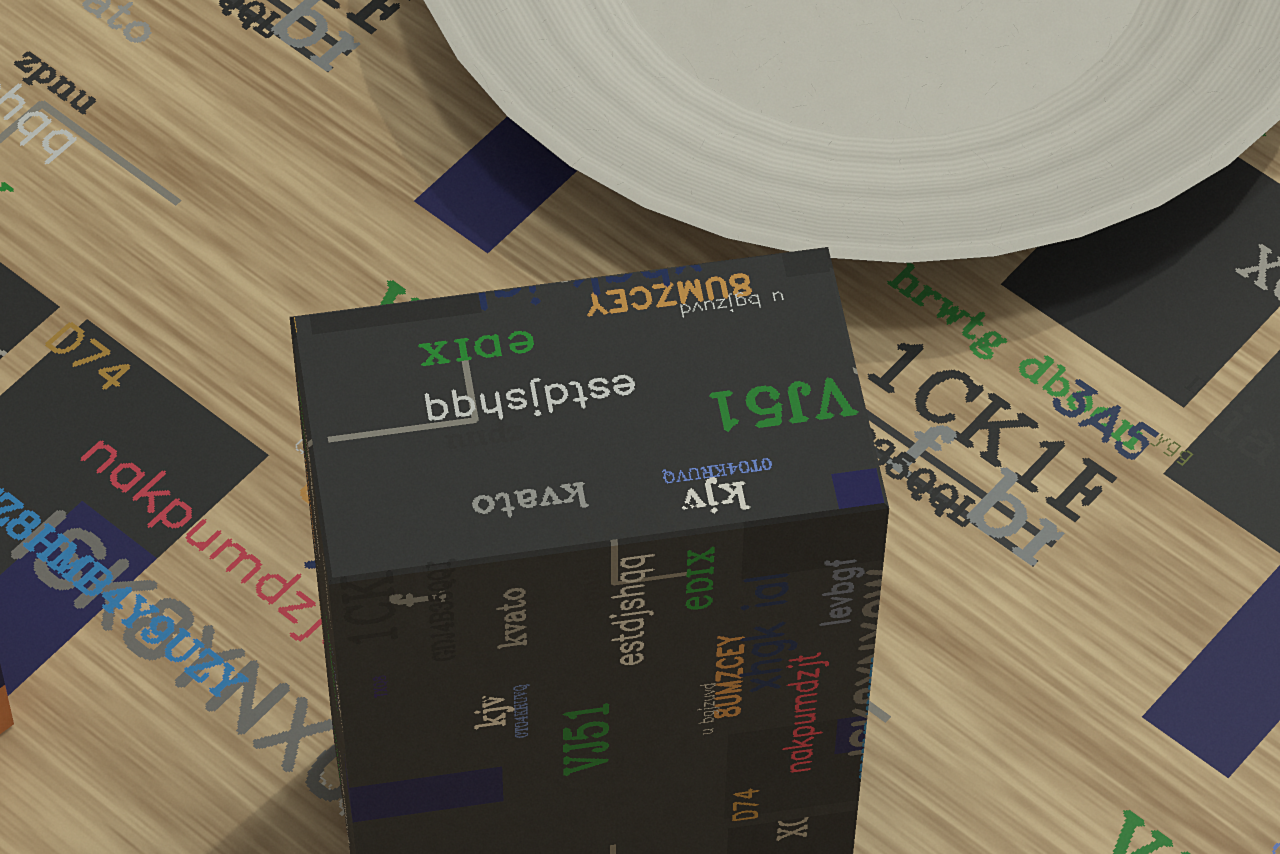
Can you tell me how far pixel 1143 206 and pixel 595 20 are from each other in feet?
0.47

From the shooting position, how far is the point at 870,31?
1.02 meters

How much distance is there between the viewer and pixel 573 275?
3.246 ft

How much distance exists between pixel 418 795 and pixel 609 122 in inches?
8.81

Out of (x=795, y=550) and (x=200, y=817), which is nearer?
(x=795, y=550)

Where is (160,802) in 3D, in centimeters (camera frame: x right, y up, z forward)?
(-10.2, -8.0, 91.2)

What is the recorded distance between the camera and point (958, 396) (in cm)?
97.1

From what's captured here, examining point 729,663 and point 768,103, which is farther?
point 768,103

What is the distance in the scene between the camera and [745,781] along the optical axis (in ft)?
2.76

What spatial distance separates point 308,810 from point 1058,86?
0.843 feet

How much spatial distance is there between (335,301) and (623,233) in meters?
0.07

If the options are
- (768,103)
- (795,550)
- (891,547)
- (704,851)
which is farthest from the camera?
(768,103)

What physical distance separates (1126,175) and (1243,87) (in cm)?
3.9

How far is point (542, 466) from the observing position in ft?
2.52

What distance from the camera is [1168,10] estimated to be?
1026 mm

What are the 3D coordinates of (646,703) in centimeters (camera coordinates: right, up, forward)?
(0.1, -5.2, 80.9)

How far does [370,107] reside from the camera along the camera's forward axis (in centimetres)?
101.6

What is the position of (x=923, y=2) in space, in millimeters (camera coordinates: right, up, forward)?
(68, 102, 1030)

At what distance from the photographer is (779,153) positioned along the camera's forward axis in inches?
39.32

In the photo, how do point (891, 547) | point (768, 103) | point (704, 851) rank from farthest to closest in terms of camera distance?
point (768, 103) > point (891, 547) > point (704, 851)

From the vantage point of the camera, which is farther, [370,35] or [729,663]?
[370,35]

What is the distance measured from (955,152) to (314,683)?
0.660ft

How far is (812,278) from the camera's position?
792 millimetres
